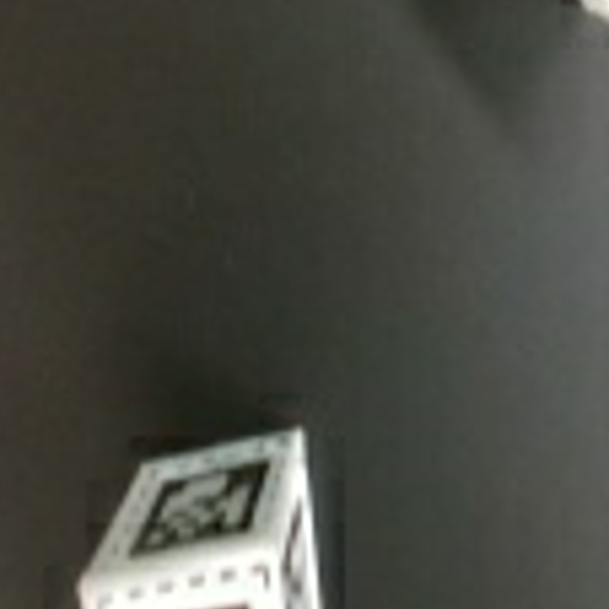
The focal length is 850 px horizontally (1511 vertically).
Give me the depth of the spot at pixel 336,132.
Somewhere near 14.9 centimetres.
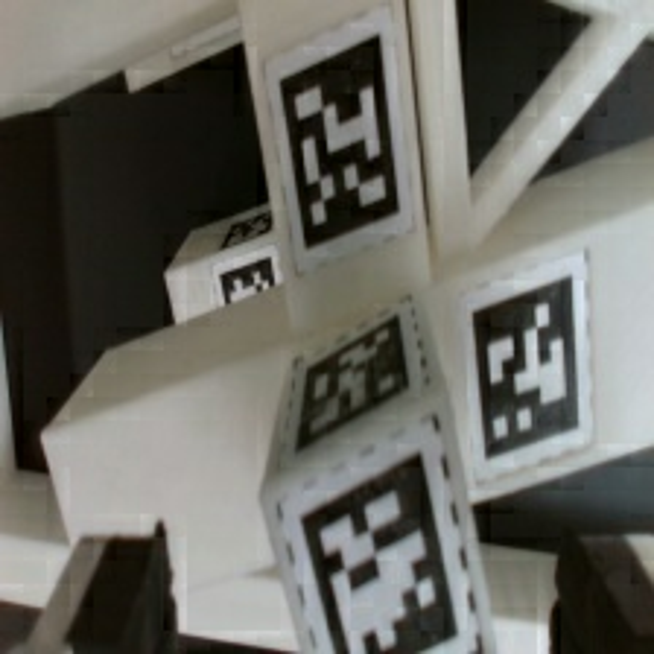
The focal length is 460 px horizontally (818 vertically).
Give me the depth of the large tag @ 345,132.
Somewhere near 9.2 centimetres.
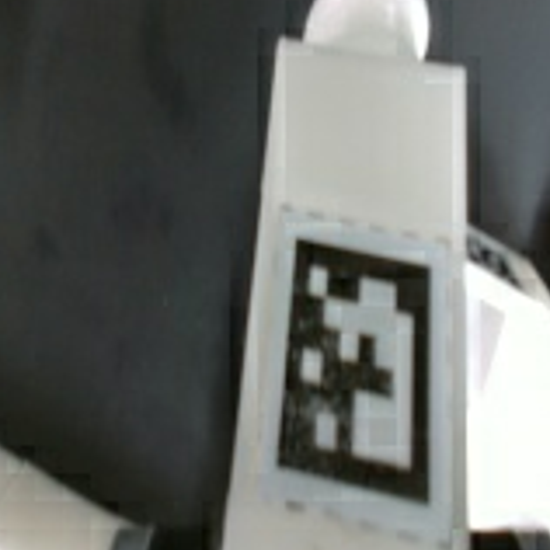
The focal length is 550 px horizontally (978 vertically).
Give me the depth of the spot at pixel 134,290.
Somewhere near 19.3 centimetres.
